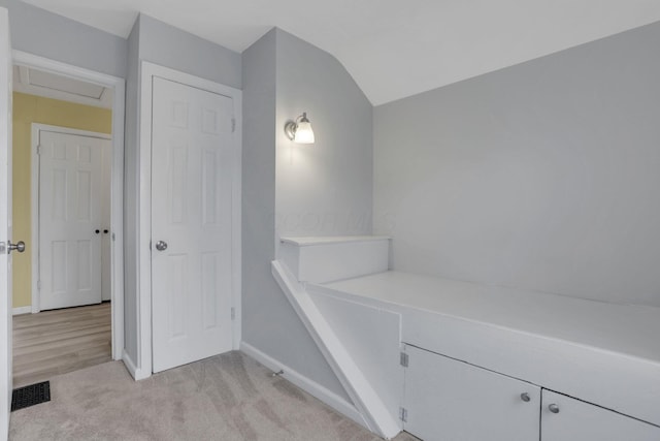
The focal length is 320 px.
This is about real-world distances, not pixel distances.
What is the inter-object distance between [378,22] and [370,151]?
37.1 inches

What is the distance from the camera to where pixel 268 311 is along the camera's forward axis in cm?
226

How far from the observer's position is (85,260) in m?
3.73

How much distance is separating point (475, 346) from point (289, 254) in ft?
3.86

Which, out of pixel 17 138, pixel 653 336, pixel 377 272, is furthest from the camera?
pixel 17 138

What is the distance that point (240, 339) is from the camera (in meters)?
2.54

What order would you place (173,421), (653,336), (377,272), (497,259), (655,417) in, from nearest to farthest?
1. (655,417)
2. (653,336)
3. (173,421)
4. (497,259)
5. (377,272)

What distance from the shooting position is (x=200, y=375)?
6.99ft

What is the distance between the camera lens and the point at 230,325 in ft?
8.25

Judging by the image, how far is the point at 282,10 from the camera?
199 centimetres

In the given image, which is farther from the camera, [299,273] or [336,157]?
[336,157]

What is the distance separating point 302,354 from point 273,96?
65.9 inches

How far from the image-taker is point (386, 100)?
8.53ft

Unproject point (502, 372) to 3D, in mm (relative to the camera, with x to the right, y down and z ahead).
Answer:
(666, 584, 1252)

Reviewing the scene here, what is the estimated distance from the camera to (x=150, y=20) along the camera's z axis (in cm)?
207

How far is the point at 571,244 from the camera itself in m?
1.74

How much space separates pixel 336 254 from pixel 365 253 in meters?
0.30

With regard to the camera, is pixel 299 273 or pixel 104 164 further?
pixel 104 164

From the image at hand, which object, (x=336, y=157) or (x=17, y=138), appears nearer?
(x=336, y=157)

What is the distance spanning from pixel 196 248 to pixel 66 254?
2.37m

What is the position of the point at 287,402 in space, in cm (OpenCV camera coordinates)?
(-24, 103, 184)

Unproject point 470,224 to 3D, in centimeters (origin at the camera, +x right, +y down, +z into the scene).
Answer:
(92, 3, 212)

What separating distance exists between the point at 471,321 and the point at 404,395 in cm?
52
